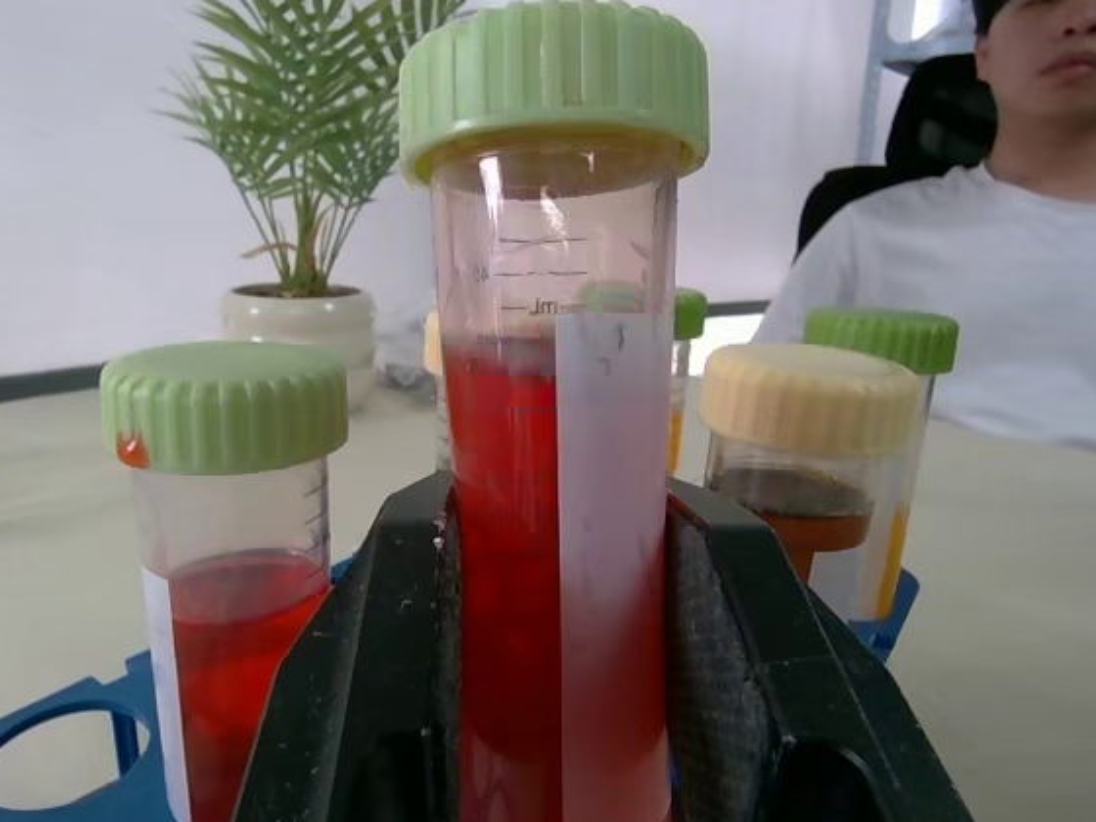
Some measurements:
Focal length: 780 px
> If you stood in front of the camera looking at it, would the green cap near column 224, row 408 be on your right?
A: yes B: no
A
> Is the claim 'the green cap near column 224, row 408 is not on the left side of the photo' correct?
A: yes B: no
B
